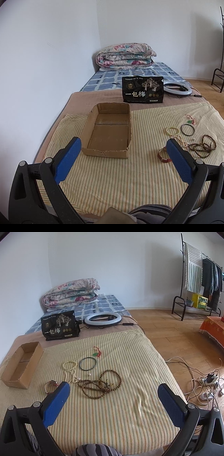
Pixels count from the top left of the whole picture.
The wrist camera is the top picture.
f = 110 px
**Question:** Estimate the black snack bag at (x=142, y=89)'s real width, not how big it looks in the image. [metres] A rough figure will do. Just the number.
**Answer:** 0.15

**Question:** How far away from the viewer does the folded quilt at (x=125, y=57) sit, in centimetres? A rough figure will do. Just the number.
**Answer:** 118

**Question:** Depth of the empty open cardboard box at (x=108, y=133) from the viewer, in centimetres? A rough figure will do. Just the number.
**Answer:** 43

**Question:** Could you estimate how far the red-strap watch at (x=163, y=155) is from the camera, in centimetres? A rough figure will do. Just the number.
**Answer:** 33

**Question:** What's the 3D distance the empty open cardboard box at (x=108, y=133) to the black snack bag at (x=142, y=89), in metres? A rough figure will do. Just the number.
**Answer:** 0.30

